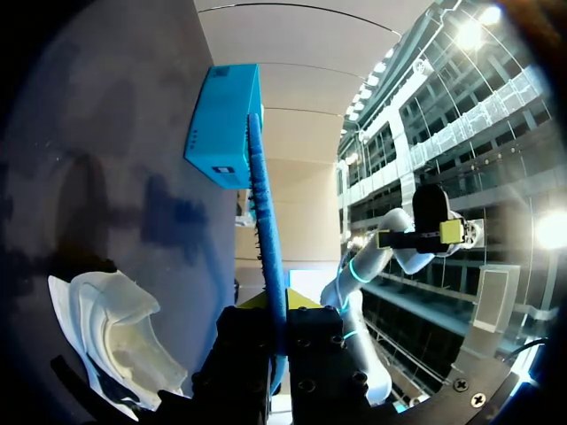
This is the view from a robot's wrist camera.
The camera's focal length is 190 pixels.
Report the depth value at pixel x=434, y=277. Measure in centimetres. Write numbers in words.
Answer: three hundred fifty-nine centimetres
camera to pixel x=298, y=88 longer than camera to pixel x=284, y=236? (Y/N)
Answer: N
What's the range from the camera to pixel x=402, y=296? Measure in centimetres. Write numbers in words.
Answer: four hundred twenty-one centimetres
Does the camera see pixel x=368, y=144 from a shorter distance than pixel x=236, y=68? (Y/N)
Answer: N
Estimate the distance between the camera and pixel x=292, y=119. Measure in centimetres. Write numbers in words.
Answer: two hundred thirty-one centimetres
